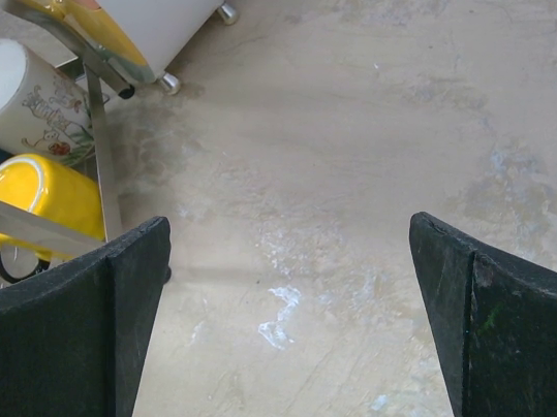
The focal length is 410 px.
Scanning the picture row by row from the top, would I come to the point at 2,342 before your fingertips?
No
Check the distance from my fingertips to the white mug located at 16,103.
About 34.6 cm
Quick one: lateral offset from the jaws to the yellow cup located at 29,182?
Left: 23.0 cm
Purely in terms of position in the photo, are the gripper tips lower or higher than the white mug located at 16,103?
Lower
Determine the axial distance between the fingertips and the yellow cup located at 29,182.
About 13.9 cm
